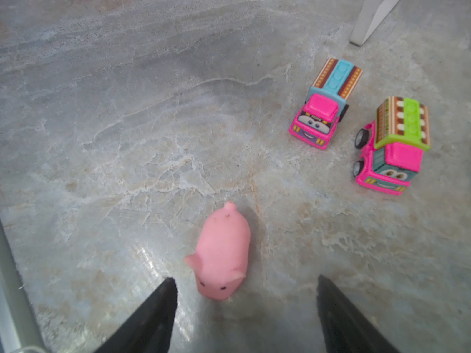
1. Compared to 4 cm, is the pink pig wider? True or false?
false
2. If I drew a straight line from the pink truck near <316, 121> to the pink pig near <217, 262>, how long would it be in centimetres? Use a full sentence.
The direct distance between the pink truck near <316, 121> and the pink pig near <217, 262> works out to 10.2 cm.
